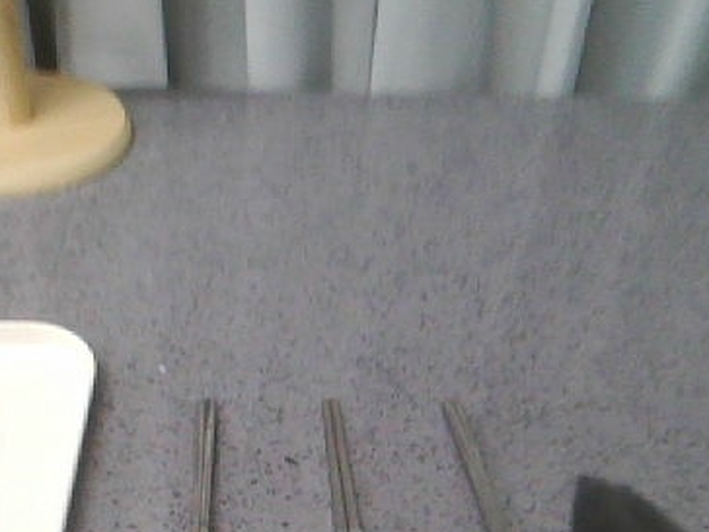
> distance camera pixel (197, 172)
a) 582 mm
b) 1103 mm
a)
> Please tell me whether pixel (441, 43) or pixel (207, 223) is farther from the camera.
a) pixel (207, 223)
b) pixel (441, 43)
b)
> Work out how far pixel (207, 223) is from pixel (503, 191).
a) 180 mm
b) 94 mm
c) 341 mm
a)
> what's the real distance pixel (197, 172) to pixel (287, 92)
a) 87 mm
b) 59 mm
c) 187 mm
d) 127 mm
d)
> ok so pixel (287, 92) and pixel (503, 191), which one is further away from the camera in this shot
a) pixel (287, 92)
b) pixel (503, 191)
a)
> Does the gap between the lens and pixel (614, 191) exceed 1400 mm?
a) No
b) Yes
a)
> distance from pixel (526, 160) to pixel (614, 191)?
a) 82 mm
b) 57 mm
b)
